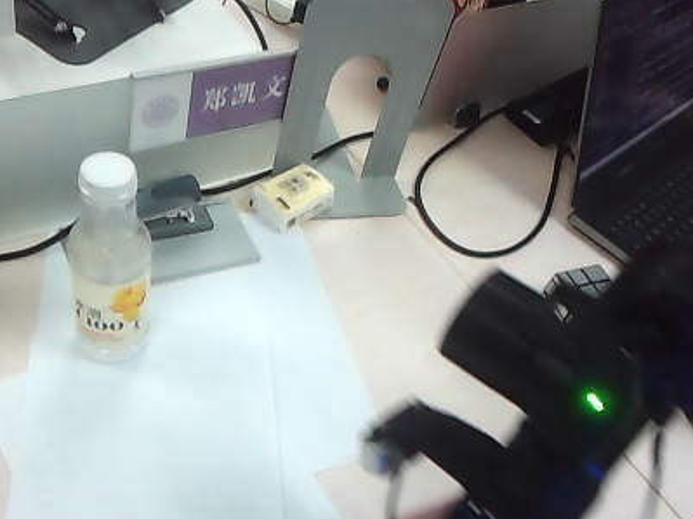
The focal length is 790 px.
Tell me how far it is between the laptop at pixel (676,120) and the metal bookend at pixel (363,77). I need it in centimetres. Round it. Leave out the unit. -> 42
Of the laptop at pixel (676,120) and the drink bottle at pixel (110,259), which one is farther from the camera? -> laptop
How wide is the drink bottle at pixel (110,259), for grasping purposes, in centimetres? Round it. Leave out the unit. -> 7
